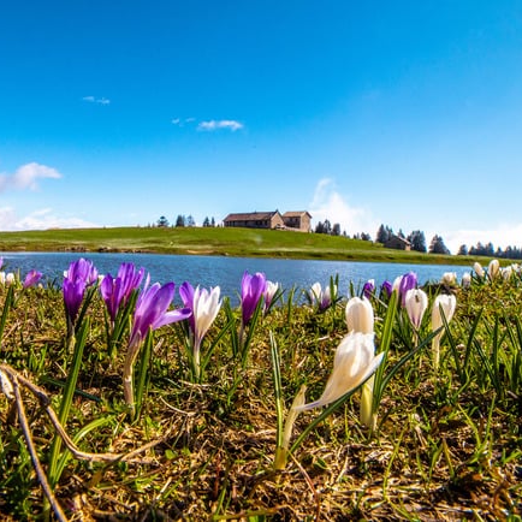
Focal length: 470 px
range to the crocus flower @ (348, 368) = 9.2 inches
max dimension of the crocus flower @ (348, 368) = 2.0 inches
